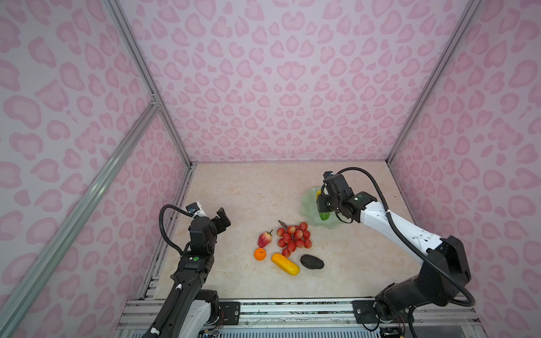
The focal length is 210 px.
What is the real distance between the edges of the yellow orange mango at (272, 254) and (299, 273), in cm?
12.5
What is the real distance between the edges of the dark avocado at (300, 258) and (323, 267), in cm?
9.3
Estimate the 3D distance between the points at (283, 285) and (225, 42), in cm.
96.1
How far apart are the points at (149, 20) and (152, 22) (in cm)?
1.1
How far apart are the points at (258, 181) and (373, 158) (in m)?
0.702
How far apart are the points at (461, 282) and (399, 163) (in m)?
0.871
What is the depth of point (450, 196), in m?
0.853
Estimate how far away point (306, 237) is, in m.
0.910
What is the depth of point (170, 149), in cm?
110.5
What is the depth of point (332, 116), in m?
1.048
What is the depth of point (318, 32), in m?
0.791
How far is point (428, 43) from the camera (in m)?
0.808
